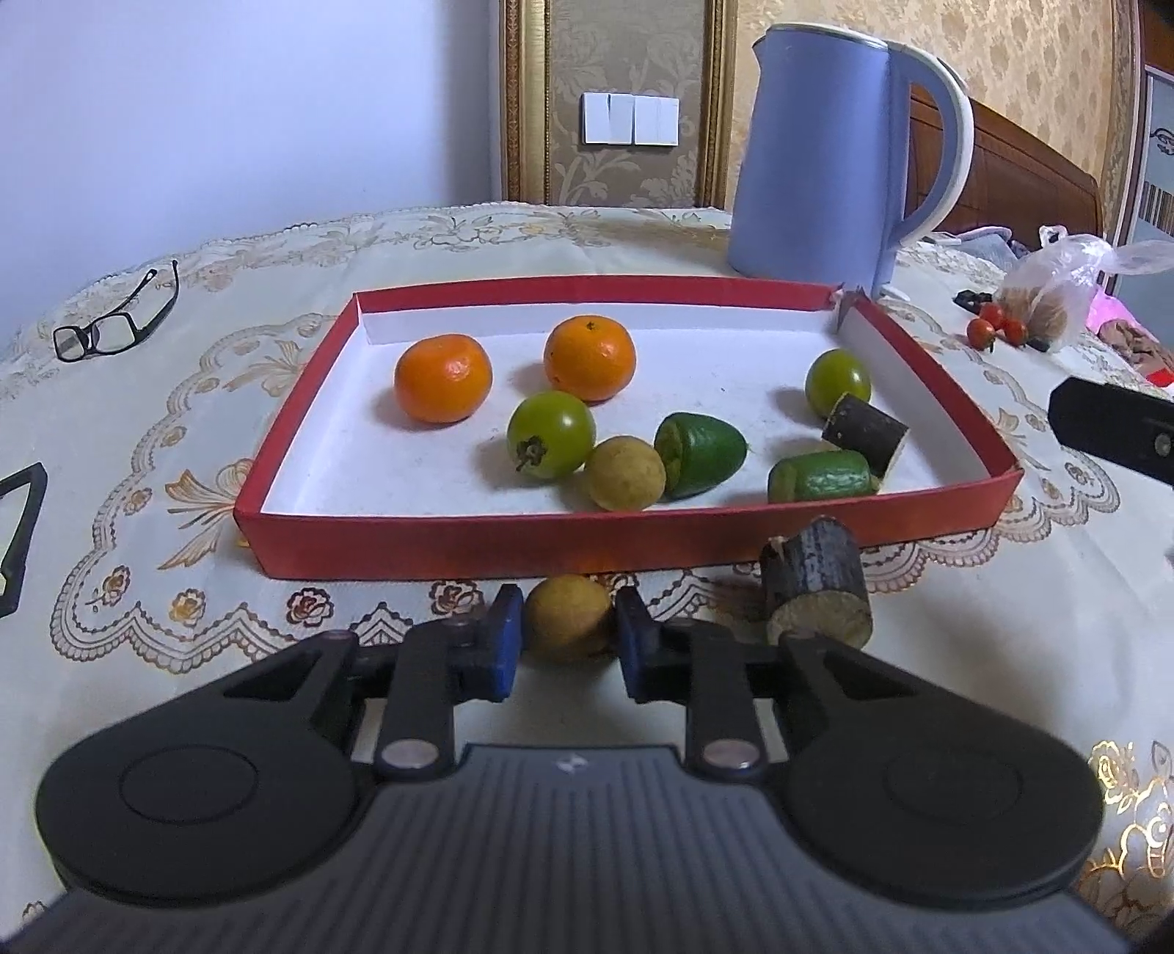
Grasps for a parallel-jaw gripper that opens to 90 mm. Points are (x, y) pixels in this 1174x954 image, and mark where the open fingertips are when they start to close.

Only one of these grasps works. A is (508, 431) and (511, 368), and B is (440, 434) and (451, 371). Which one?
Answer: B

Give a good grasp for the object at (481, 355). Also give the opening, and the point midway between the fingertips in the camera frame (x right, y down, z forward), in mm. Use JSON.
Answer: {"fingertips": [[371, 392], [533, 398]], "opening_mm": 80, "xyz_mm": [-57, -32, 250]}

